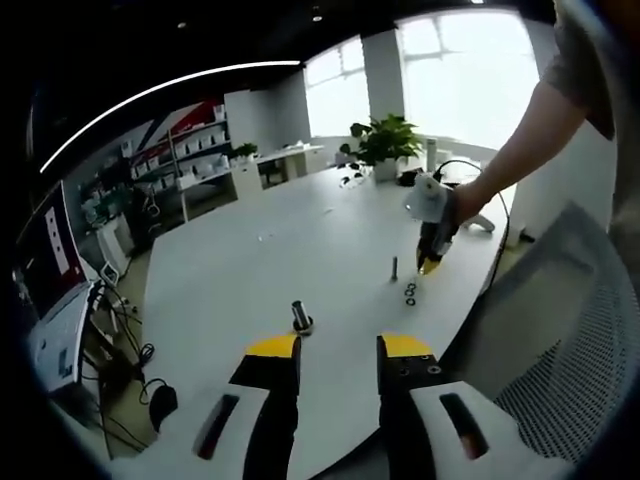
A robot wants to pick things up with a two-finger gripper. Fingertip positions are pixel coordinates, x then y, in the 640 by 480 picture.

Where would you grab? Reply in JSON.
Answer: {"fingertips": [[289, 318], [313, 313]]}

